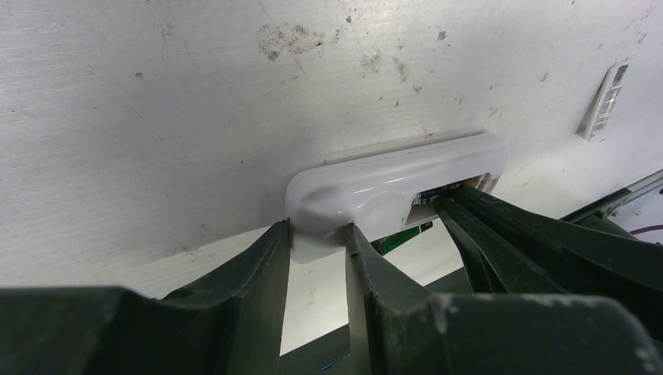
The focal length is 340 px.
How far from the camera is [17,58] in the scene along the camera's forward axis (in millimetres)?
77

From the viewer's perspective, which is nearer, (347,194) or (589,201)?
(347,194)

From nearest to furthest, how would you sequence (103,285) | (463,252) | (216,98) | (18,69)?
(18,69)
(216,98)
(103,285)
(463,252)

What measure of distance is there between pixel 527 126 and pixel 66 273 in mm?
250

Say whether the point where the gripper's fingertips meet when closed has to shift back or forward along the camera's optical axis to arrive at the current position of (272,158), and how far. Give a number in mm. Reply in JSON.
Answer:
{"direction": "back", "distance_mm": 18}

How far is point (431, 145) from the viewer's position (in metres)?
0.168

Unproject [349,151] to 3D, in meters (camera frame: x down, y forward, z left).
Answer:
(-0.018, 0.150, -0.009)

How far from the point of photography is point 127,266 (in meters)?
0.130

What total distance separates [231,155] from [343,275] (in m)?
0.126

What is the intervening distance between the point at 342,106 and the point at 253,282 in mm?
78

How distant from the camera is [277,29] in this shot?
102 millimetres

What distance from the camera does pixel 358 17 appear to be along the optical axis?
112 mm

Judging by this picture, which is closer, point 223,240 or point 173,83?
point 173,83

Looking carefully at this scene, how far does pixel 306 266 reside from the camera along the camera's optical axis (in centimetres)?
19.2

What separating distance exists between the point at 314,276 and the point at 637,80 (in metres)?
0.281

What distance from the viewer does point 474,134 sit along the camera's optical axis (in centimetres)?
19.1

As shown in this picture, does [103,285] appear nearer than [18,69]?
No

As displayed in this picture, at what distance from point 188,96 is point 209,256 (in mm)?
75

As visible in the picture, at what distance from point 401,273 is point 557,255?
0.077m

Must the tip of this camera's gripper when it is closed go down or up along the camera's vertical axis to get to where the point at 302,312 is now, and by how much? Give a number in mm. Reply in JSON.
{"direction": "down", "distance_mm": 63}

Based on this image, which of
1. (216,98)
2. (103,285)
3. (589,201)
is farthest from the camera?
(589,201)

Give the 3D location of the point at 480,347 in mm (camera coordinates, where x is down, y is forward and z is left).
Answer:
(14, 30, -13)

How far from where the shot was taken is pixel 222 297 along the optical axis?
0.229 feet

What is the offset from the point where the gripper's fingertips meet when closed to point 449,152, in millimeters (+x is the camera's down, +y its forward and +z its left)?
(-36, 15, -63)

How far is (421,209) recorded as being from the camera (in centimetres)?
17.4

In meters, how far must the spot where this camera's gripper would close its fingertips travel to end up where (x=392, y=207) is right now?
0.036

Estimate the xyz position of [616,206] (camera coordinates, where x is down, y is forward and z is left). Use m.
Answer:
(0.021, 0.471, -0.404)
